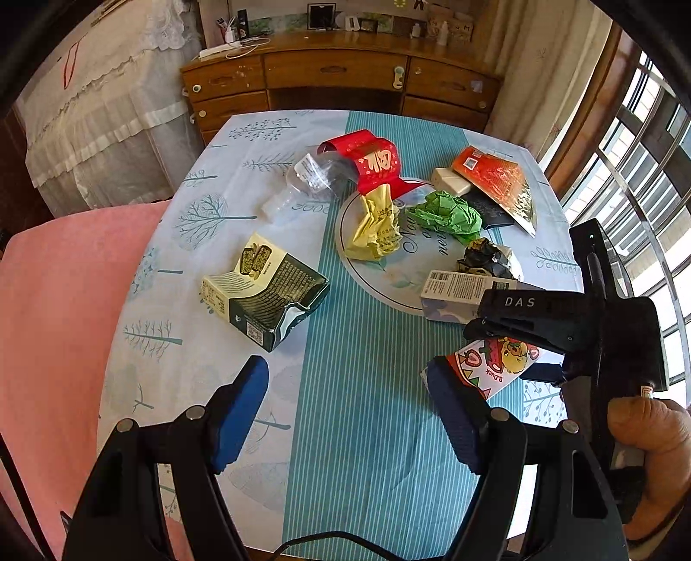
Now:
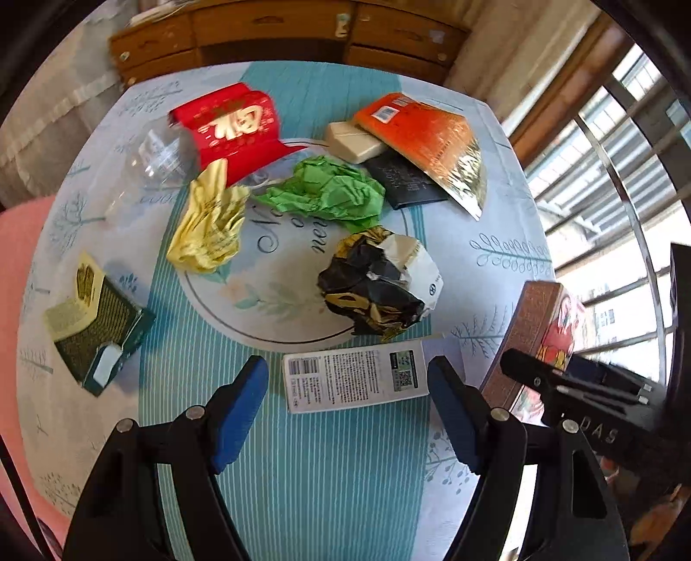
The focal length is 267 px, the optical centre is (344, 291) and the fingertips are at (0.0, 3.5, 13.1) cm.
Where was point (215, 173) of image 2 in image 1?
[385, 192]
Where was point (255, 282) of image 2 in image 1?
[405, 271]
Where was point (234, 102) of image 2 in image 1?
[372, 145]
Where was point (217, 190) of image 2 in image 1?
[388, 203]
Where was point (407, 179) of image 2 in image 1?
[489, 209]
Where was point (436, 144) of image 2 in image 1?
[503, 185]
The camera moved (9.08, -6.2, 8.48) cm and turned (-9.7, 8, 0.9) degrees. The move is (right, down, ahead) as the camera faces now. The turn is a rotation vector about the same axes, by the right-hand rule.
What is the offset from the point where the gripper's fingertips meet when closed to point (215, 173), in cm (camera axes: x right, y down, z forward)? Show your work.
Match in image 1: (385, 192)
Lens distortion: too large to triangulate
Depth by eye ≈ 15.1 cm
Right of the camera ≈ -8.6 cm
Down from the camera ≈ -7.9 cm
From the fingertips = (right, down, depth) − fingertips = (-8.6, -7.9, 15.1) − (0.0, 3.5, 13.1) = (-8.6, -11.4, 2.0) cm
Would the fingertips close on that exact spot? no
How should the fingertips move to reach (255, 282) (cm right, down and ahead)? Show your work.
Match in image 1: (405, 271)
Lens distortion: small
Corrected for the turn = (405, 271) rotated by (9.7, -8, -0.9) degrees = (367, 225)
Disparity in x = 367 − 255 = 112 px
Pixels from centre = 367 − 344 = 23 px
Depth = (focal length × move right − pixels from centre × move ahead) ÷ disparity = (267 × 9.08 − 23 × 8.48) ÷ 112 = (2424.36 − 195.04) ÷ 112 = 2229.32 ÷ 112 = 19.9 cm
Right of the camera ≈ -6.9 cm
Down from the camera ≈ -0.7 cm
From the fingertips = (right, down, depth) − fingertips = (-6.9, -0.7, 19.9) − (0.0, 3.5, 13.1) = (-6.9, -4.2, 6.8) cm
Would the fingertips close on that exact spot? no
